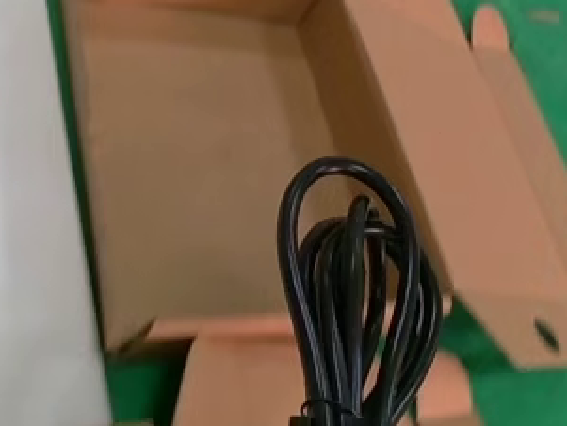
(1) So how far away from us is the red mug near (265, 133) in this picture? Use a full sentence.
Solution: I can't find the red mug in this picture.
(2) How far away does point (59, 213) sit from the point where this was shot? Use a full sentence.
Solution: Along the camera's viewing axis, point (59, 213) is 37.8 centimetres out.
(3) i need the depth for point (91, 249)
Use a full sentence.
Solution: Measured from the camera, point (91, 249) is 37.8 centimetres away.
